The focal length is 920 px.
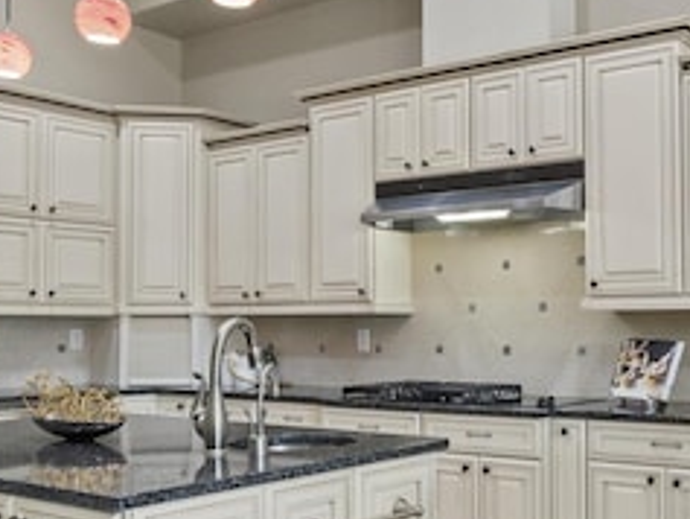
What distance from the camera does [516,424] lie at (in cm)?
369

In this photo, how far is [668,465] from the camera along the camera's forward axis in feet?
10.7

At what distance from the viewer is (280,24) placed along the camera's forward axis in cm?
582

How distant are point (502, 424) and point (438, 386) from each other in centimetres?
77

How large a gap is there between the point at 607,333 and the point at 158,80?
355cm

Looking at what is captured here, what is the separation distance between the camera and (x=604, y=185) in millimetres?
3755

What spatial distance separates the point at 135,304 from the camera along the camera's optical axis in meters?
5.51

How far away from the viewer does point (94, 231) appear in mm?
5484

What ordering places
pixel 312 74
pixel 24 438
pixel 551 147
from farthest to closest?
pixel 312 74 → pixel 551 147 → pixel 24 438

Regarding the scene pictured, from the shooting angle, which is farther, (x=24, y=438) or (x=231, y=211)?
(x=231, y=211)

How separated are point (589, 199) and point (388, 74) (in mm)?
1410

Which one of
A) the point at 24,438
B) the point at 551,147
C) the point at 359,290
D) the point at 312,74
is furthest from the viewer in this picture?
the point at 312,74

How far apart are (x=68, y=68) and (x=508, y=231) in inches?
112

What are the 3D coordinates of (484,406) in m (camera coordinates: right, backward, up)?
(0.61, -3.83, -0.63)

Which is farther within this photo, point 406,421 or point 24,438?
point 406,421

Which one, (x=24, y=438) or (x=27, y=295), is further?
(x=27, y=295)

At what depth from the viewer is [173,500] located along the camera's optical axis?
1.93 metres

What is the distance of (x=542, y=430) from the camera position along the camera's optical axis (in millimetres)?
3616

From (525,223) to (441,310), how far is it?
2.72 ft

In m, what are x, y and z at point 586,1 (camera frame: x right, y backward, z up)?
(1.17, -4.36, 1.22)

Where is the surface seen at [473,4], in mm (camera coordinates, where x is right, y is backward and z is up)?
(623, -4357, 1176)

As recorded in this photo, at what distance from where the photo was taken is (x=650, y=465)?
10.9 ft

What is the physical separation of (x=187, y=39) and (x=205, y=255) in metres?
1.65
